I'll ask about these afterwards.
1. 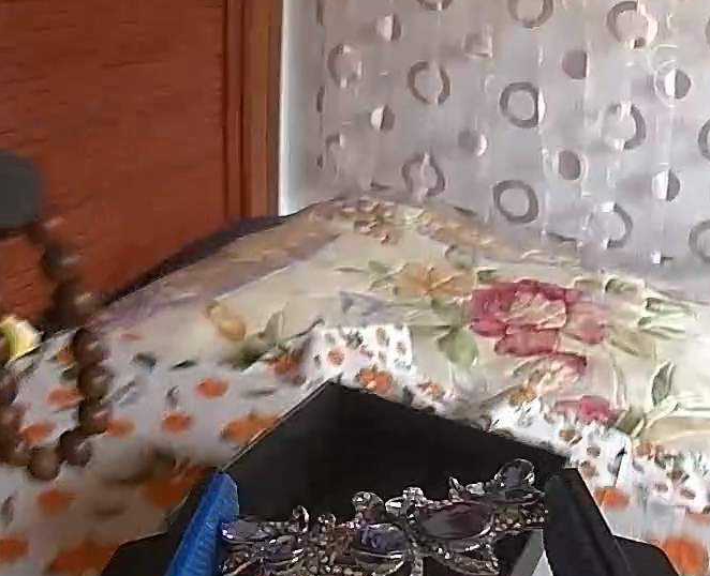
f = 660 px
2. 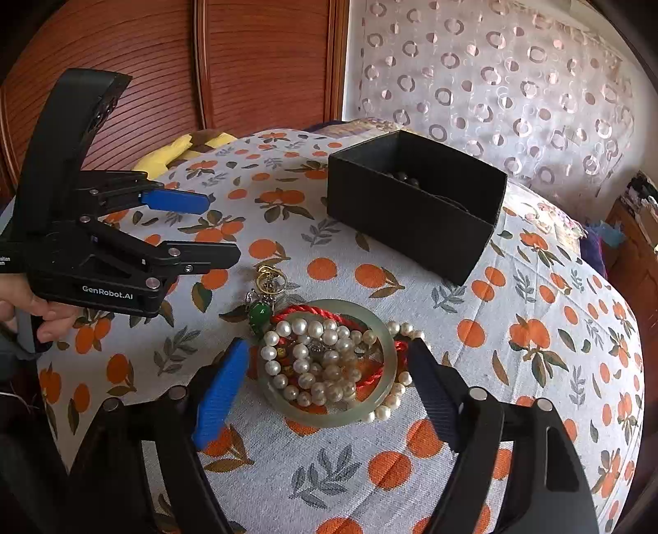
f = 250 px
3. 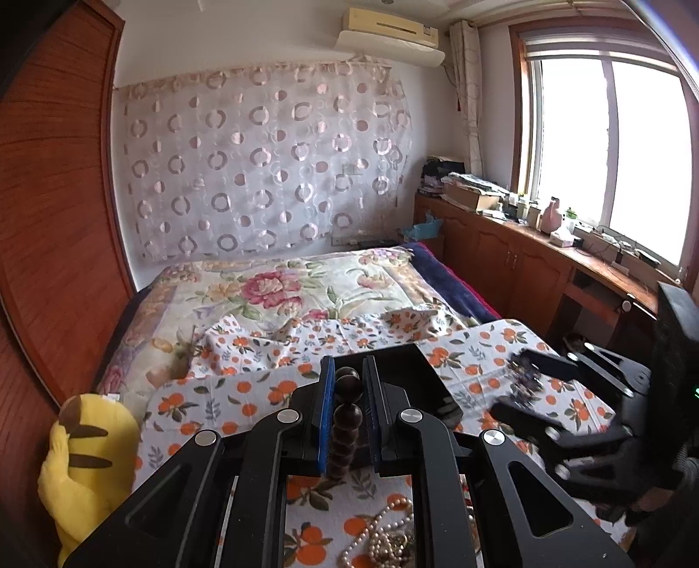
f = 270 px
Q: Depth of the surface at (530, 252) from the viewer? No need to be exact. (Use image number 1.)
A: It's about 1.4 m away.
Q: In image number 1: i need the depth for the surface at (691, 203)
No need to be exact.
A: About 1.8 m.
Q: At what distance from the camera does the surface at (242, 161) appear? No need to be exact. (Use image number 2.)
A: I'd estimate 0.3 m.
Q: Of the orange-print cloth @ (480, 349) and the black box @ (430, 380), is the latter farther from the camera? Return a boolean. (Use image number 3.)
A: false
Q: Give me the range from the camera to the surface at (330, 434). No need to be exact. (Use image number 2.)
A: The depth is 0.1 m.
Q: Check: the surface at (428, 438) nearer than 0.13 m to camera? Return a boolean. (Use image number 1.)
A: false
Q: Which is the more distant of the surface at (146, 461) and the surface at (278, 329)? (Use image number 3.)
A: That's the surface at (278, 329).
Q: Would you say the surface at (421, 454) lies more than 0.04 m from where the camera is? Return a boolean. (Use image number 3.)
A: true
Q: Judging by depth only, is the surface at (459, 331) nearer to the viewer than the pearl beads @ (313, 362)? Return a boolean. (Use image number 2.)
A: false
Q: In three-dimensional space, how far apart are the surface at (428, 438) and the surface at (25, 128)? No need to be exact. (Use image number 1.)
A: They're about 0.9 m apart.
